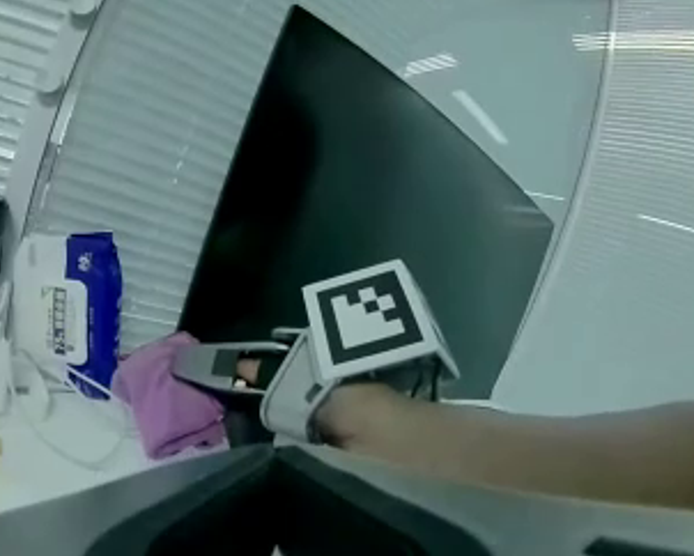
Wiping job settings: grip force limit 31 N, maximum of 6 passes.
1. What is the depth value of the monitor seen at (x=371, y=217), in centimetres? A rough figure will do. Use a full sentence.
The distance between the lens and the monitor seen at (x=371, y=217) is 38 centimeters.
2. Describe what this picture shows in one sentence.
A person's arm with a hand-held gripper bearing a square patterned marker holds a crumpled cloth against a large dark screen, with a blue and white packet to the left.
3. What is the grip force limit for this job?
31 N
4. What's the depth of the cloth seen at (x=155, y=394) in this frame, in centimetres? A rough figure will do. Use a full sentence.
Seen from the camera, the cloth seen at (x=155, y=394) lies at a depth of 23 centimeters.
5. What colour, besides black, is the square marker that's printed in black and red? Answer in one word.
White
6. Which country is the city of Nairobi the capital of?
Kenya
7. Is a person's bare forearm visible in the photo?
Yes, it is.
